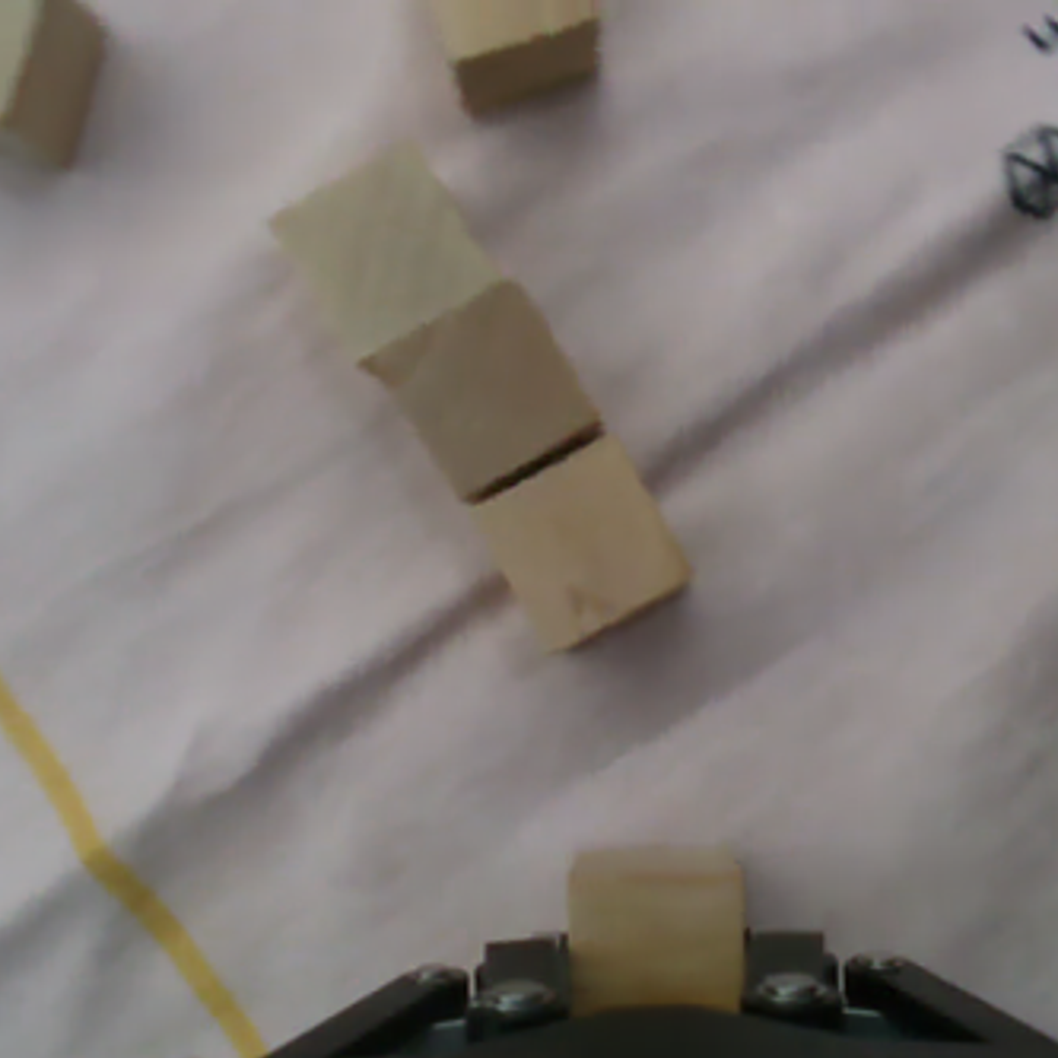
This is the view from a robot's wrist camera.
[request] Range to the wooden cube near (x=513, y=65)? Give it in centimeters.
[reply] 26.5 centimeters
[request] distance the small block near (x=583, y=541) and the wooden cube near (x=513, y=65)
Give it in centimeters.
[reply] 8.9 centimeters
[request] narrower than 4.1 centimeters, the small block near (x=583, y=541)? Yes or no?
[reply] yes
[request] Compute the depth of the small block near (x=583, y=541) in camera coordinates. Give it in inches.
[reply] 10.1 inches
